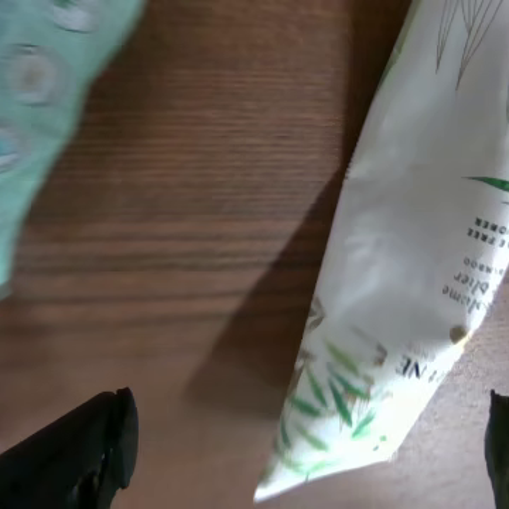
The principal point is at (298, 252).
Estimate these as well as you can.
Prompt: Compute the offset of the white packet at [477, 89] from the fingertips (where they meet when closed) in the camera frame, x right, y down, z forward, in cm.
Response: [4.9, -8.0, 3.0]

